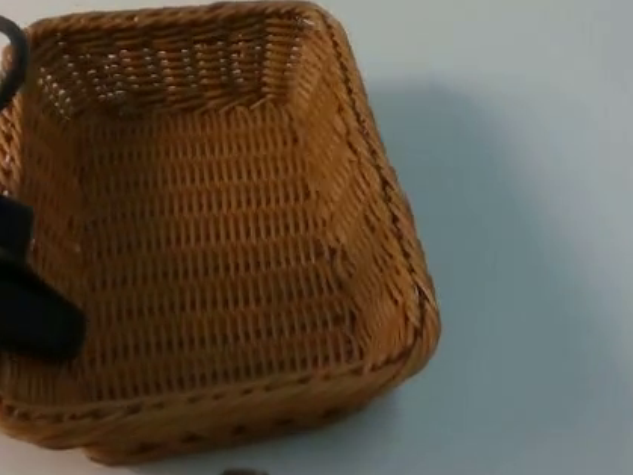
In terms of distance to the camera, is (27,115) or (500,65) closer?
(27,115)

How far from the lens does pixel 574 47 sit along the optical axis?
2.189ft

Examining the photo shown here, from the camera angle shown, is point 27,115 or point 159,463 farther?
point 27,115

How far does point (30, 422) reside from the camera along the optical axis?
366 millimetres

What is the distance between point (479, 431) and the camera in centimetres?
44.3

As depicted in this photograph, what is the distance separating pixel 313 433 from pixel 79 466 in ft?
0.363

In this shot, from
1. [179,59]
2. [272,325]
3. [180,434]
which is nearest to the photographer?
[180,434]

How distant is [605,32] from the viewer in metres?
0.680

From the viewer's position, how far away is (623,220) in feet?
1.800

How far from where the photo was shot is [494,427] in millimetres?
446

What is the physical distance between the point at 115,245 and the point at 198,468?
0.146 metres

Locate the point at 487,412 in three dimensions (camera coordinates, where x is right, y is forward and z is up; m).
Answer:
(0.084, 0.452, -0.086)

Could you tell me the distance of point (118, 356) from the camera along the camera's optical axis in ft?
1.508

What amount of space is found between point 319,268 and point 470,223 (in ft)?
0.330

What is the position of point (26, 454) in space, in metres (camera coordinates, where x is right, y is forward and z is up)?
(-0.136, 0.428, -0.102)

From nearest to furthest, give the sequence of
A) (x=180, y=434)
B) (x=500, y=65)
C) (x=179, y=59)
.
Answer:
(x=180, y=434) < (x=179, y=59) < (x=500, y=65)

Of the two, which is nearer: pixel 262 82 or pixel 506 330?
pixel 506 330

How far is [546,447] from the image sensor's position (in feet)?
1.441

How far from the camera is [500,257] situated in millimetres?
524

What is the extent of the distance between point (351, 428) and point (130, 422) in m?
0.117

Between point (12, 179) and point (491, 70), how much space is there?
33.8cm

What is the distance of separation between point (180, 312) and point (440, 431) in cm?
14.7

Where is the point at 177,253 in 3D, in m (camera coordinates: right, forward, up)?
(-0.077, 0.509, -0.009)
